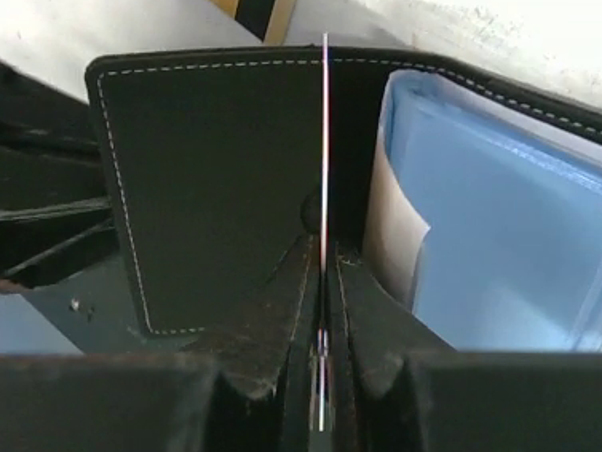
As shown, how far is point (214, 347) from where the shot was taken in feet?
0.28

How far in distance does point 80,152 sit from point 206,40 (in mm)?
58

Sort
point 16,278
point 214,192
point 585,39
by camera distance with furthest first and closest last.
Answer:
point 16,278
point 214,192
point 585,39

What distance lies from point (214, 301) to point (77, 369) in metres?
0.16

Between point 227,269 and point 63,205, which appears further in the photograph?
point 227,269

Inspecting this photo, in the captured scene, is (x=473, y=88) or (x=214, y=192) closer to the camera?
(x=473, y=88)

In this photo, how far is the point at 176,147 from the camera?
16.0 centimetres

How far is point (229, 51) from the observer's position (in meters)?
0.15

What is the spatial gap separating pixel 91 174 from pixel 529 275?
0.373 feet

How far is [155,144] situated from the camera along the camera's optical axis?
0.16m

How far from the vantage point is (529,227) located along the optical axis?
133 mm

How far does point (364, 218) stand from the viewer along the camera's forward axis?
0.17 m

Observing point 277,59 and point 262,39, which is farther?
point 262,39

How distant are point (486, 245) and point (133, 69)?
0.09m

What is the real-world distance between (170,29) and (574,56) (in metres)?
0.14

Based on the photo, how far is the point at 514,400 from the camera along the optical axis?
32mm

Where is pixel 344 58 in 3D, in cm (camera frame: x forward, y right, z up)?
(14.7, 1.0, 4.0)

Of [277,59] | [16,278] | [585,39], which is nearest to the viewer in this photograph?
[585,39]

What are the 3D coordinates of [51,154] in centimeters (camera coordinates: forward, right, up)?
(16.5, -6.4, 1.9)

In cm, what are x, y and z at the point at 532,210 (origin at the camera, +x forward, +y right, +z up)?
(13.0, 4.9, 0.3)

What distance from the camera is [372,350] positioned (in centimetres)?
8.1

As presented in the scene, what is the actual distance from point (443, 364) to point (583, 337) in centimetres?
11.6

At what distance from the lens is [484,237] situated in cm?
14.1
